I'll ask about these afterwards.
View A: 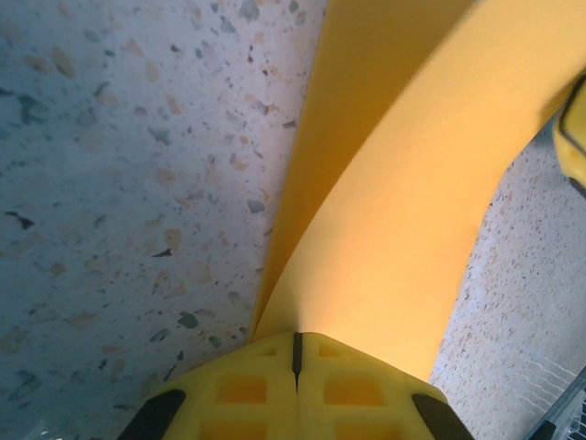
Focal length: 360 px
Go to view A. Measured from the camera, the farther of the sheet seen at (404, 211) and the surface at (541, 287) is the surface at (541, 287).
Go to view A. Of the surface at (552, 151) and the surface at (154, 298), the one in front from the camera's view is the surface at (154, 298).
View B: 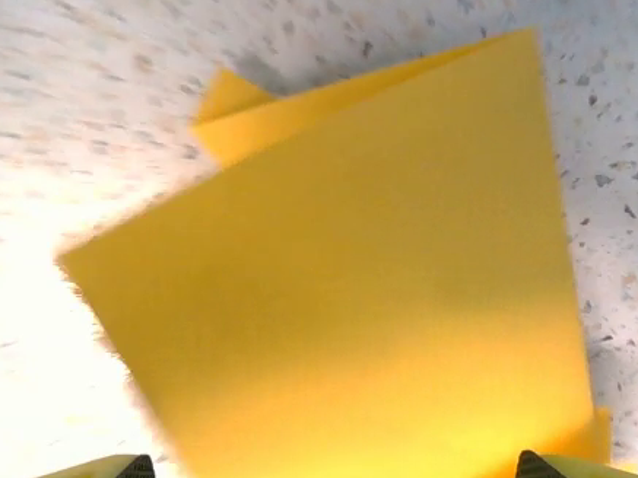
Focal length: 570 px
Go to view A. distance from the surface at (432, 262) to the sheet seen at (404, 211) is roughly 32 millimeters
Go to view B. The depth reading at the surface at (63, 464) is 177 millimeters.
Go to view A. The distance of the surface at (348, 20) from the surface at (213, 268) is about 56 millimeters.
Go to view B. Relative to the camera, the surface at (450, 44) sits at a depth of 146 millimeters.
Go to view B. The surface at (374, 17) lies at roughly 145 millimeters from the camera.
